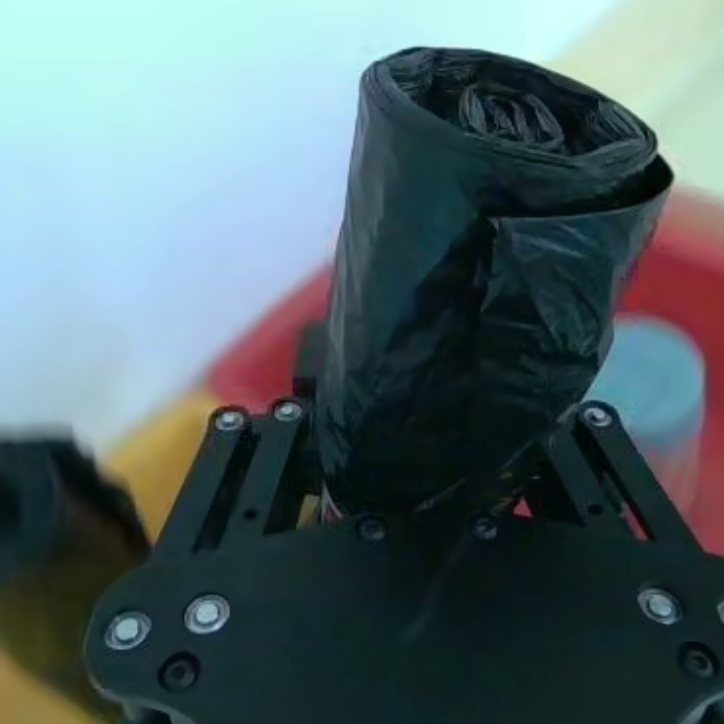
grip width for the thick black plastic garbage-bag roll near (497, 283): 4.1 centimetres
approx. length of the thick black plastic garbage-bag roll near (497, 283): 7.3 centimetres
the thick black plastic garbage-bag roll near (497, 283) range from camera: 10.3 centimetres
